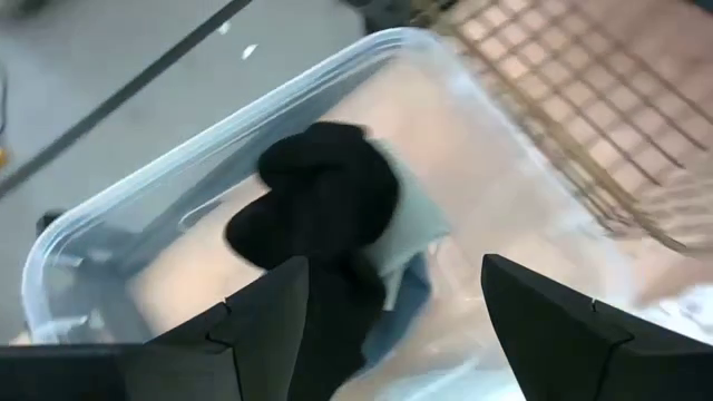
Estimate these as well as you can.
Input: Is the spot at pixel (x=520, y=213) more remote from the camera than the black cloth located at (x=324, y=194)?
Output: Yes
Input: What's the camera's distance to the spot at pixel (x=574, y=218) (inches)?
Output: Around 11.8 inches.
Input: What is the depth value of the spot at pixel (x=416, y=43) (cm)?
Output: Approximately 19.5 centimetres.
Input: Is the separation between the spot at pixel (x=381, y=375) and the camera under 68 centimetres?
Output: Yes
